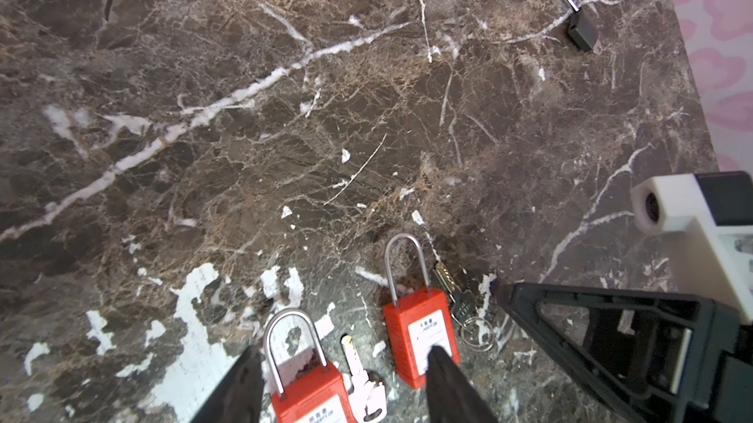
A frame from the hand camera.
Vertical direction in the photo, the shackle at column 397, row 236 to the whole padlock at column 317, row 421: down.
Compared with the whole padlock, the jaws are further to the right in the image.
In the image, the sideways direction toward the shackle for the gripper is right.
